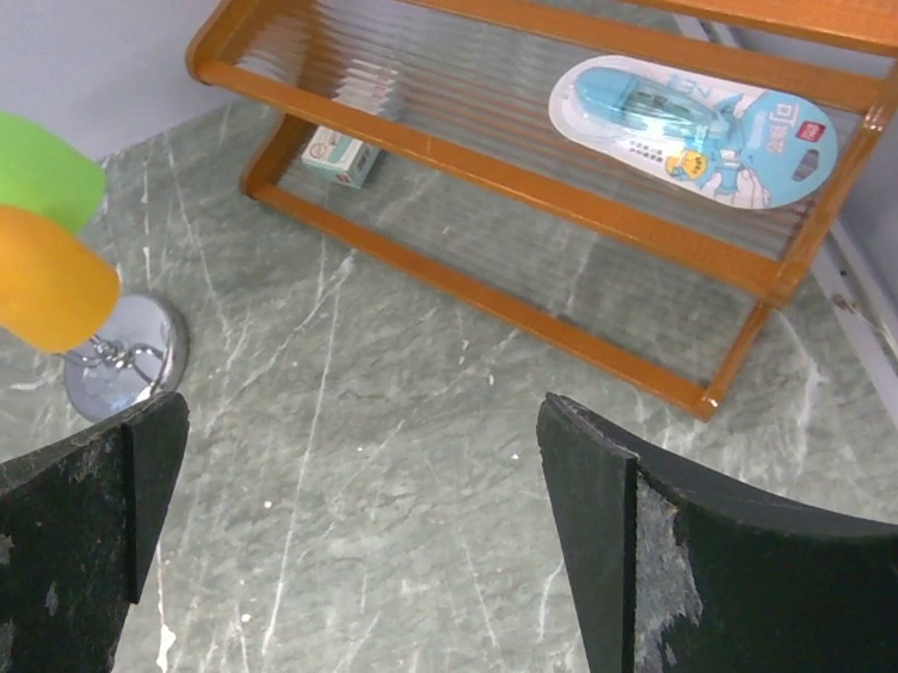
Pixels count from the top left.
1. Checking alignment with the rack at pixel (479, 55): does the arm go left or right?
right
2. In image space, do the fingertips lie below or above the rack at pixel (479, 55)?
below
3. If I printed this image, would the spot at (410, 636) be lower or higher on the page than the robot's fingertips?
lower
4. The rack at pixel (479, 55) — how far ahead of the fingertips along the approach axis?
36.3cm
